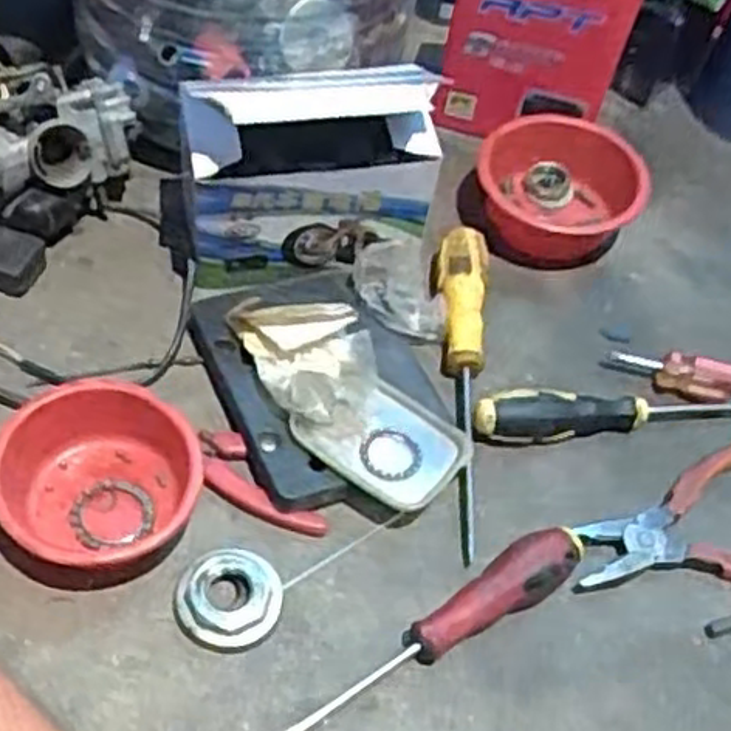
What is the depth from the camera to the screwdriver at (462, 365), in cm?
63.9
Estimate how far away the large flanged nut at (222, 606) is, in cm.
56.2
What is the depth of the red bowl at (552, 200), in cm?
70.6
